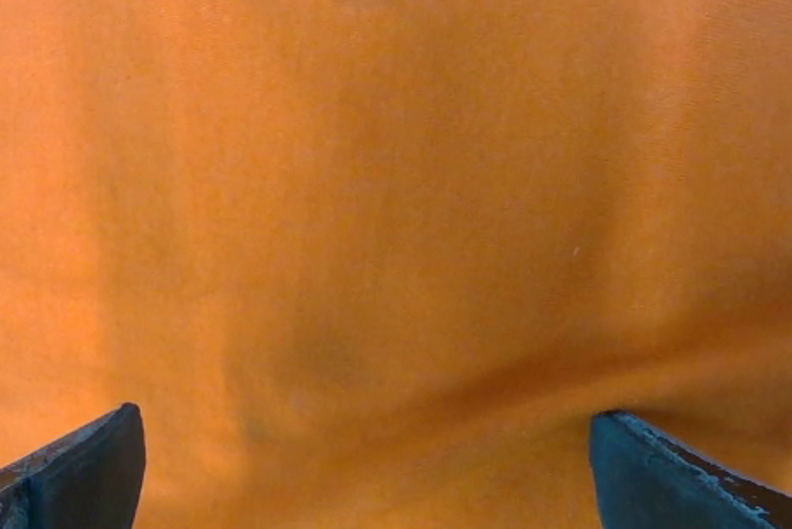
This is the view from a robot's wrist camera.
### The distance from the gripper fingertips to the cloth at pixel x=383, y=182 is what?
50 millimetres

